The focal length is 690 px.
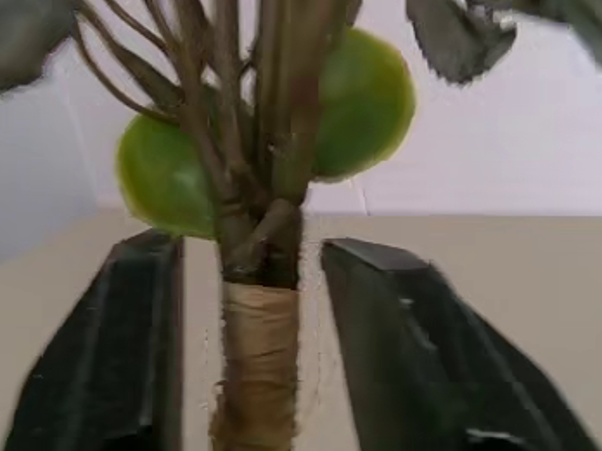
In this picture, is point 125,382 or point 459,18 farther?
point 459,18

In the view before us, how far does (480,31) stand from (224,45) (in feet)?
0.17

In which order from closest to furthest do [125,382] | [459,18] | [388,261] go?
[125,382]
[388,261]
[459,18]

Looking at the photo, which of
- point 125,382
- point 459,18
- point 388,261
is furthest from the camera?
point 459,18

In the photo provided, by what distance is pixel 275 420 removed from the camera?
0.10m

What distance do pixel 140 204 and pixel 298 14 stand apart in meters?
0.05

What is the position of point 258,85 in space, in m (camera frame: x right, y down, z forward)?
(-0.006, -0.020, 0.095)

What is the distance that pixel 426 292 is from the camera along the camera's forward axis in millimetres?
83

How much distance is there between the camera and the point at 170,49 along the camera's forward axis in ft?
0.32

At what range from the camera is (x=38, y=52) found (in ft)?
0.34

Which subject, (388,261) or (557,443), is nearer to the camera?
(557,443)

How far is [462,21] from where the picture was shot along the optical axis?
0.12 metres

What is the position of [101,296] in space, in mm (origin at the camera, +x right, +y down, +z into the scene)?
(-23, 8, 77)

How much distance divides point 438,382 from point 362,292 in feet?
0.09

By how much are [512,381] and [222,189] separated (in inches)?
1.86

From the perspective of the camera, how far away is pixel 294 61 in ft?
0.31

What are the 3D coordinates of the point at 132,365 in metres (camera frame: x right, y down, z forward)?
(-0.016, 0.014, 0.065)

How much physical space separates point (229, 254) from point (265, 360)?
1.6 cm

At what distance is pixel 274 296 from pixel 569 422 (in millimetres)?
43

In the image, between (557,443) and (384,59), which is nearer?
(557,443)

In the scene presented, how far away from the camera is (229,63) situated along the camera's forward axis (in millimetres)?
95

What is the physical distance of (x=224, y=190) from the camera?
99 millimetres

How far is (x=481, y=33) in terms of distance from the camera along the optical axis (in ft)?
0.40
